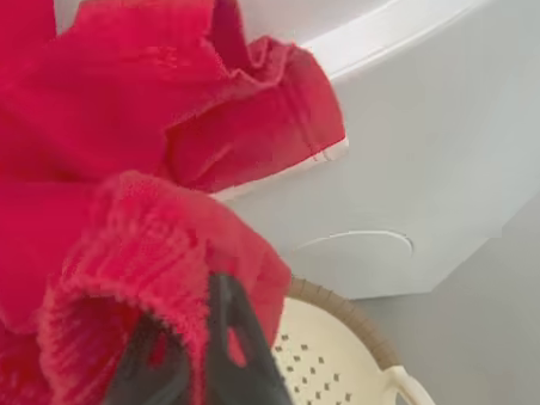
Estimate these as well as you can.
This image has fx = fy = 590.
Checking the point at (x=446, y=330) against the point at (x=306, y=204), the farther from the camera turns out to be the point at (x=446, y=330).
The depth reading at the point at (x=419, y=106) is 0.272 m.
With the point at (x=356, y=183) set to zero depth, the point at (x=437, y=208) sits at 0.049 m.
